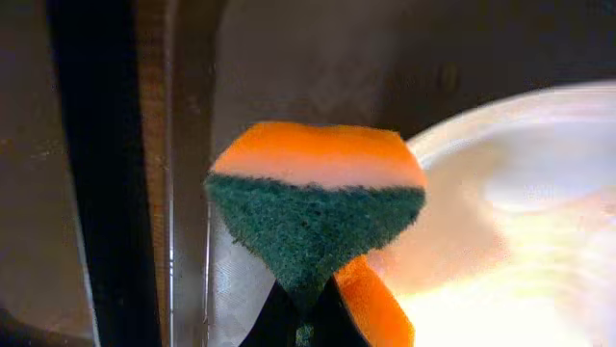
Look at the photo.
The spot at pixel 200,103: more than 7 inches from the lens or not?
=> no
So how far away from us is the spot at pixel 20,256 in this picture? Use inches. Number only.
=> 7.7
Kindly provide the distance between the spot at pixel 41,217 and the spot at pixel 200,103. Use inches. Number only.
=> 5.1
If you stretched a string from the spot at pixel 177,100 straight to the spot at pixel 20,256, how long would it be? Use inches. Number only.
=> 6.3
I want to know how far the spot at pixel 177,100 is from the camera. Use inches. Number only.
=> 5.5
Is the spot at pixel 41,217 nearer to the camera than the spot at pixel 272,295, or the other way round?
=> spot at pixel 272,295
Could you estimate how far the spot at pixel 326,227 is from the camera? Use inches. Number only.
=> 2.8
